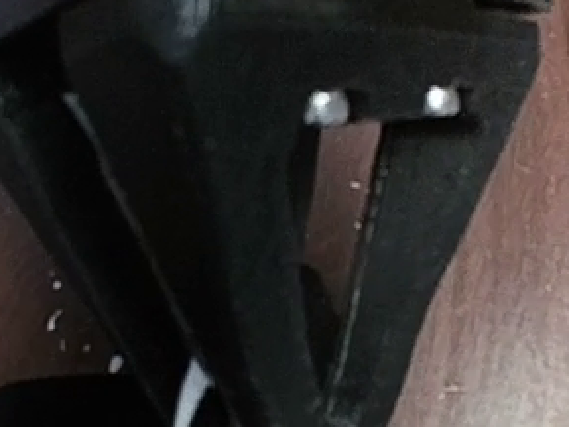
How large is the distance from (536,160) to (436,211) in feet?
0.292

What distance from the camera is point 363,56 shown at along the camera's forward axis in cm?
6.6

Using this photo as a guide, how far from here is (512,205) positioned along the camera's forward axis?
15.6 centimetres

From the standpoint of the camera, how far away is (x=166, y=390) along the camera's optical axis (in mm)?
100

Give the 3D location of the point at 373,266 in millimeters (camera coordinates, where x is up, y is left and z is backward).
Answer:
(-7, -12, -89)

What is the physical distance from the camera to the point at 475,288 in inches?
5.59

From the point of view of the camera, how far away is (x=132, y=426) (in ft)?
0.363

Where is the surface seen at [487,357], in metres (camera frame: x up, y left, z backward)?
(-0.029, -0.043, -0.132)

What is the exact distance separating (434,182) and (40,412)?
0.081 metres

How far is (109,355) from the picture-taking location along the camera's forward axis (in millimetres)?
132

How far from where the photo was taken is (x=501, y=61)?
83mm

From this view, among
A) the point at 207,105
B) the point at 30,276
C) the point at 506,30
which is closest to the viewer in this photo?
the point at 207,105

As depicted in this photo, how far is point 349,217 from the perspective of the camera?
153 millimetres

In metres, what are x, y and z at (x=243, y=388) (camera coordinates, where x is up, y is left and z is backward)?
(-0.021, 0.005, -0.078)

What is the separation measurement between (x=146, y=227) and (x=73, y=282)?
0.034m

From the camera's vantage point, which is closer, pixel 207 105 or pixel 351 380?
pixel 207 105

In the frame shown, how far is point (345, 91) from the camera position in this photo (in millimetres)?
71

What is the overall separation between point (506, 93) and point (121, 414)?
83 mm

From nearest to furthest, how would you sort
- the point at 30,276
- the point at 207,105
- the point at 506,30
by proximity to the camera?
the point at 207,105 < the point at 506,30 < the point at 30,276

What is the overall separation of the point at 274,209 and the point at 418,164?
0.029 metres

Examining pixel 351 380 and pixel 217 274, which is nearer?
pixel 217 274

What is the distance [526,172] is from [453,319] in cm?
4.9

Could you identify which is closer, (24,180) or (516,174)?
(24,180)
